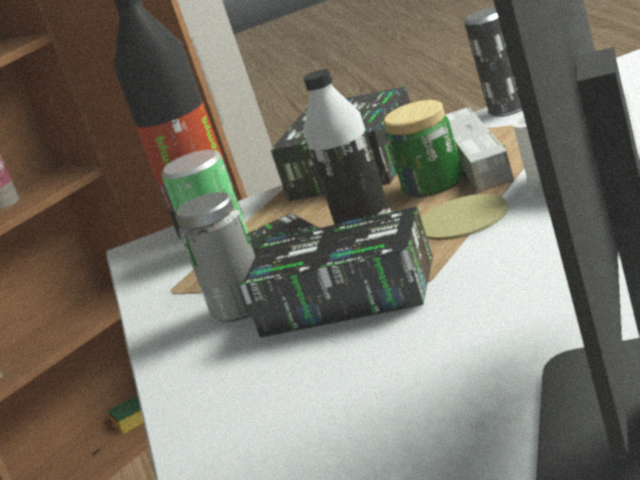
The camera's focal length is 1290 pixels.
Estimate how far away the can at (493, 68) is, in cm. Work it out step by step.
True size ≈ 13.7 cm
Edge pixels: (478, 11), (506, 115)
Size in the image = √((506 - 478)² + (115 - 11)²) = 108 px
Depth = focal length × true size / size in the image = 1290 × 13.7 / 108 = 163.6 cm
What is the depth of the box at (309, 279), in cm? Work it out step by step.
True size ≈ 19.8 cm
Edge pixels: (244, 294), (431, 253)
Size in the image = √((431 - 244)² + (294 - 253)²) = 191 px
Depth = focal length × true size / size in the image = 1290 × 19.8 / 191 = 133.7 cm
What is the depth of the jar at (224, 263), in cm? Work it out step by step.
True size ≈ 13.6 cm
Edge pixels: (199, 196), (245, 318)
Size in the image = √((245 - 199)² + (318 - 196)²) = 130 px
Depth = focal length × true size / size in the image = 1290 × 13.6 / 130 = 135.0 cm
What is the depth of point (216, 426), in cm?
115.9
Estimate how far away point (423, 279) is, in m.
1.271
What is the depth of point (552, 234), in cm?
130.9
